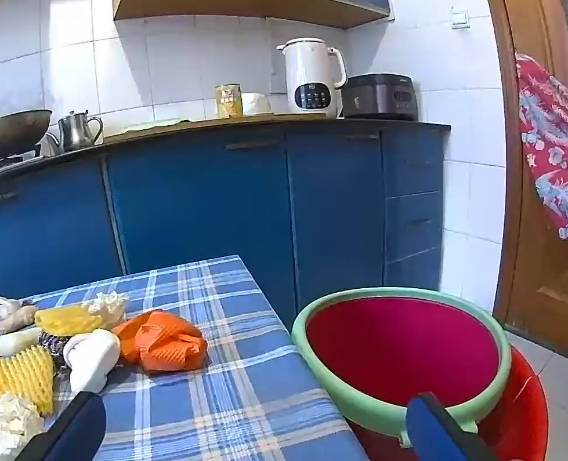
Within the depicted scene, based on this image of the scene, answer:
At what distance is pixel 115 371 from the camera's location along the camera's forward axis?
294mm

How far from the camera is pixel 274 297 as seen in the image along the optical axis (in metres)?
1.00

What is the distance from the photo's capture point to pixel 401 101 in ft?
4.36

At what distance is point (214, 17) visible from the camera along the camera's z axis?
126.3cm

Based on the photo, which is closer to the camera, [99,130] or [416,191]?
[99,130]

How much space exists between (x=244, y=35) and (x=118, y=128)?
653 mm

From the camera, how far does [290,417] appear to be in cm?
22.9

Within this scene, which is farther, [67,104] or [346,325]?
[67,104]

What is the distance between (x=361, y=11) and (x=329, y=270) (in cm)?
113.6

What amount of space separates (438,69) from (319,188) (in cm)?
81.4

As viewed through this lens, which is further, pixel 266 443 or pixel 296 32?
pixel 296 32

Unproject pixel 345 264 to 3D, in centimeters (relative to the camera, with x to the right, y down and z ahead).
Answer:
(20.0, 10.6, 114.2)

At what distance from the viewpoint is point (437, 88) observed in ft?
4.29

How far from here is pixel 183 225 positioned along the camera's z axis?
827mm

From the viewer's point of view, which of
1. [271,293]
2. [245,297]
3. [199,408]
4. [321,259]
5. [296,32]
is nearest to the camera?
[199,408]

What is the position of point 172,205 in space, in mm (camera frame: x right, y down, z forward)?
(-259, -63, 804)

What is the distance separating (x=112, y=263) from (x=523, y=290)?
1.38 m

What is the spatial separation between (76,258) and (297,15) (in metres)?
1.33

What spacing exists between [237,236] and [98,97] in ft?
2.49

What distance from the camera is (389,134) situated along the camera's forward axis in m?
1.16

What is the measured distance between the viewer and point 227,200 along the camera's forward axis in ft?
2.89

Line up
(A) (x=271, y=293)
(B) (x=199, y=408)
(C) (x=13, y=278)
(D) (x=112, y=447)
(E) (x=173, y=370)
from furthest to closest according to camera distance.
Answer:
(A) (x=271, y=293) > (C) (x=13, y=278) > (E) (x=173, y=370) > (B) (x=199, y=408) > (D) (x=112, y=447)

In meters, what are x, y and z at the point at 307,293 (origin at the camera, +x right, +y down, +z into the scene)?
(0.073, 0.190, 1.074)
